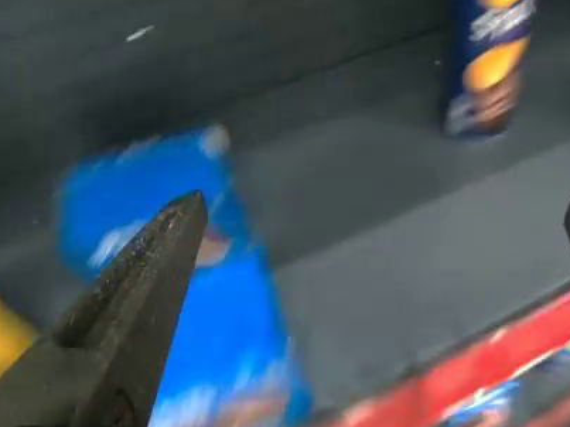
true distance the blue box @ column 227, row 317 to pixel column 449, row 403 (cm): 16
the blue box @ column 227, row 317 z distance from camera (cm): 25
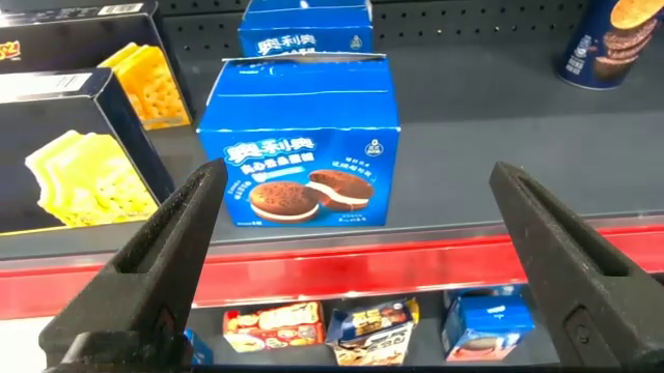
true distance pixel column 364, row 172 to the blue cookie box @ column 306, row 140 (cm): 4
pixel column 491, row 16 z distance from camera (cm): 41
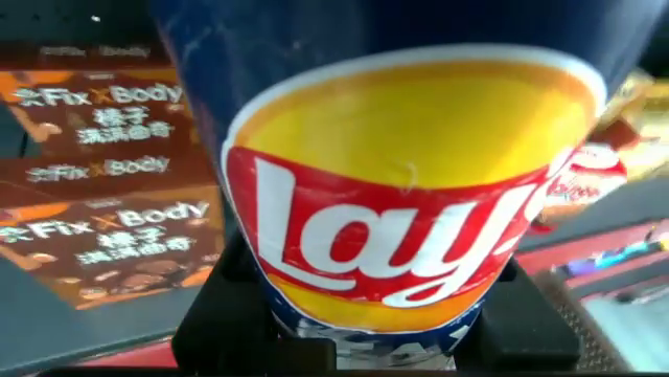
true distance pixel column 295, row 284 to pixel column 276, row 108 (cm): 4
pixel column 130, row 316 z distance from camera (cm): 33
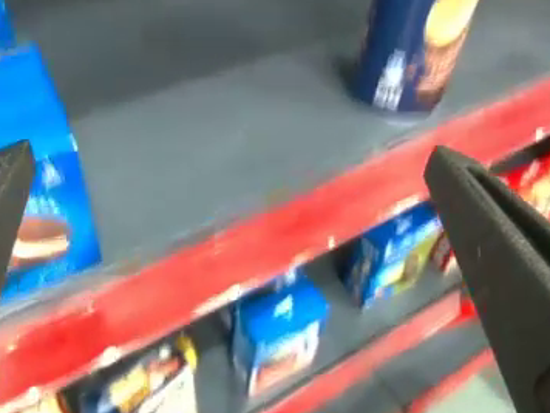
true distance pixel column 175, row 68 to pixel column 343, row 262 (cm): 46
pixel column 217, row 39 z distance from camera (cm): 40
